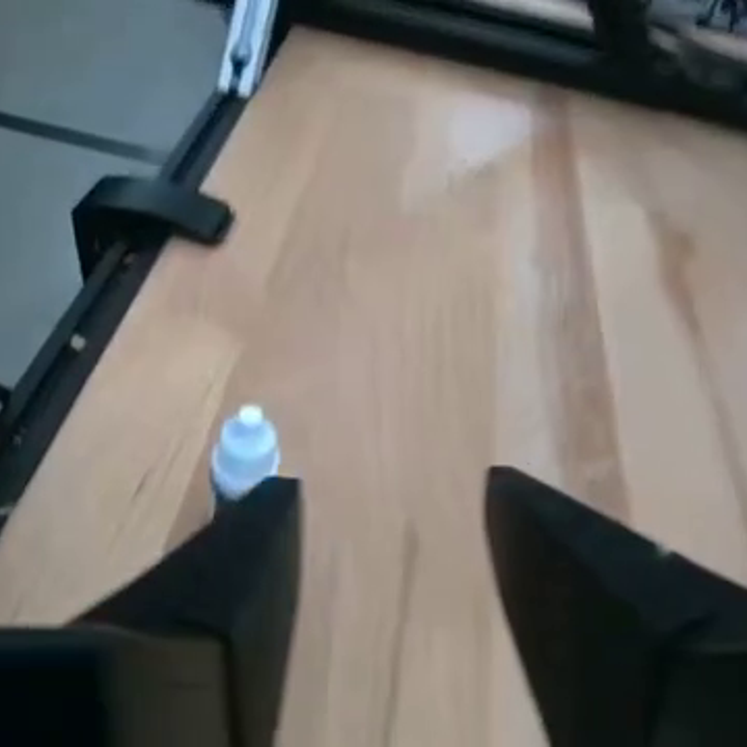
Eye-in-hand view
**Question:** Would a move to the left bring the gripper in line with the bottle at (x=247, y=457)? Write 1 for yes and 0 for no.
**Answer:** 1

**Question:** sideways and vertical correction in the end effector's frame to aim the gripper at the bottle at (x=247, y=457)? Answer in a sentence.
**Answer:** To line the gripper up with the bottle at (x=247, y=457) in its own frame, it should move 31 millimeters to the left and 21 millimeters down.

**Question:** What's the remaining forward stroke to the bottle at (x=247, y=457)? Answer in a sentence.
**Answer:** The along-axis distance from the fingertips to the bottle at (x=247, y=457) works out to 52 millimeters.

